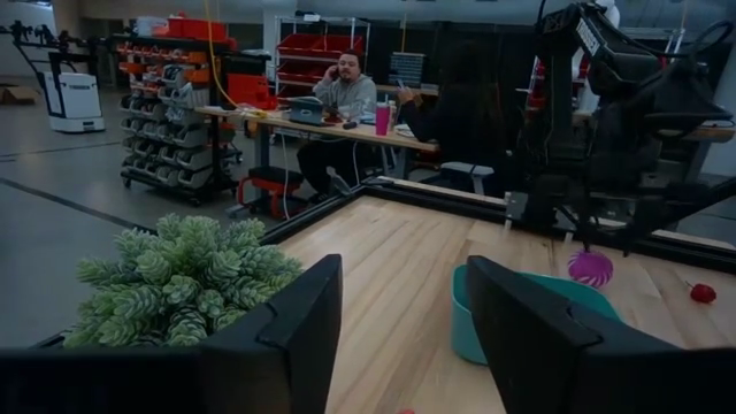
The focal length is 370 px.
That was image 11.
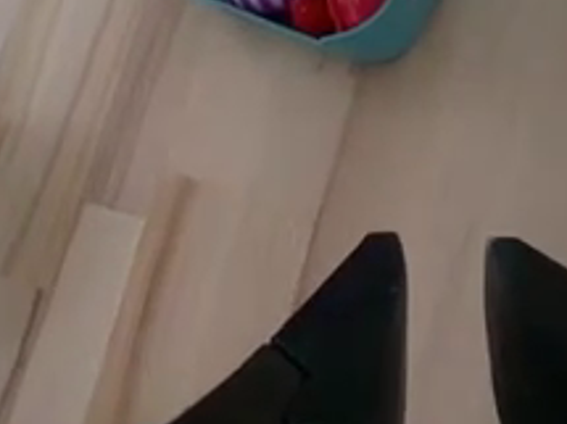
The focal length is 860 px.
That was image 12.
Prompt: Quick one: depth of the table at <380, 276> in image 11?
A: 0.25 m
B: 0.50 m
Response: B

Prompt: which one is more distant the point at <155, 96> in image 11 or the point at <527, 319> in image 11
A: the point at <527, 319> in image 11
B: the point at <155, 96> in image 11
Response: B

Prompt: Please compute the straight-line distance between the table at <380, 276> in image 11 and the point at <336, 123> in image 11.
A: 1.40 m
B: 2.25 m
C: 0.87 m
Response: B

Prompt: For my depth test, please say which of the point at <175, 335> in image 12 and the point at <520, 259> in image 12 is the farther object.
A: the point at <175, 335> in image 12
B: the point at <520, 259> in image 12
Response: A

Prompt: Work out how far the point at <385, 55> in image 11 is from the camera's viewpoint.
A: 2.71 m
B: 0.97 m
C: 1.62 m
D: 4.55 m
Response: D

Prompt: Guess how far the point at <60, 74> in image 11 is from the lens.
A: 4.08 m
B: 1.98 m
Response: A

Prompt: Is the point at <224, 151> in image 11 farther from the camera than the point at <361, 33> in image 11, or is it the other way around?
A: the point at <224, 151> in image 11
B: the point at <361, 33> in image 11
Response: B

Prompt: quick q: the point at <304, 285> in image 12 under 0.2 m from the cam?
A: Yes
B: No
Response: B

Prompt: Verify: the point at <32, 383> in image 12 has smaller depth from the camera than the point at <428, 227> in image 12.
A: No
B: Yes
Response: A

